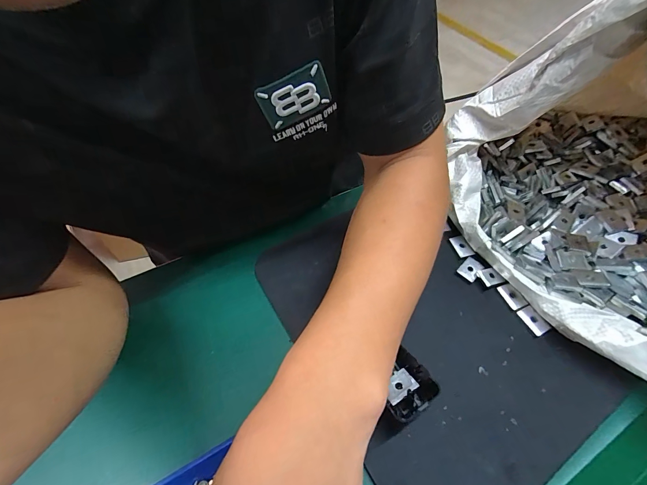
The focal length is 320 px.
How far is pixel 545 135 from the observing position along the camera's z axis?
0.445 meters

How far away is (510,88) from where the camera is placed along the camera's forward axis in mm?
336

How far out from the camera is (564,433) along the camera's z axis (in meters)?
0.265

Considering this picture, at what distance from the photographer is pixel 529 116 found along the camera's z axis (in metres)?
0.331

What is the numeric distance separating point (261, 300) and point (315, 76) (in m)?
0.219

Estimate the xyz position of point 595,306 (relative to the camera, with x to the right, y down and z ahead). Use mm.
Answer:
(262, 62, 311)

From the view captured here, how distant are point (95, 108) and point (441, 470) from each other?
13.32 inches

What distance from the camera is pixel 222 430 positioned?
27.4 centimetres

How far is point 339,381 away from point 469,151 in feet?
1.050

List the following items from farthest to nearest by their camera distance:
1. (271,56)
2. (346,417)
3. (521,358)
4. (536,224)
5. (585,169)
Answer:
1. (585,169)
2. (536,224)
3. (521,358)
4. (271,56)
5. (346,417)

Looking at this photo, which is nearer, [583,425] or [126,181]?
[126,181]

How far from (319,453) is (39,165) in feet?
0.719

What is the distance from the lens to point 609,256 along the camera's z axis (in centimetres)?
34.2

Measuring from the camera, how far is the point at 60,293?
22.5 cm

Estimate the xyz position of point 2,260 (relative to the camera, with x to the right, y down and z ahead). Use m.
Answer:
(-0.200, 0.011, 0.201)

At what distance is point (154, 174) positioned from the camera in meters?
0.225

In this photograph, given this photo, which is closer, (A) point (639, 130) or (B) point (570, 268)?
(B) point (570, 268)

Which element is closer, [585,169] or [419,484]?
[419,484]

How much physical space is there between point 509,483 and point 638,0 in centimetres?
37.9

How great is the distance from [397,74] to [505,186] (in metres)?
0.265

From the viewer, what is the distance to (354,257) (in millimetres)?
212

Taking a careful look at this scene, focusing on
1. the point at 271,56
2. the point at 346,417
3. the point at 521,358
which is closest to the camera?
the point at 346,417

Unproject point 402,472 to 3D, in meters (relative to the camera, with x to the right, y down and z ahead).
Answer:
(0.062, 0.179, 0.250)
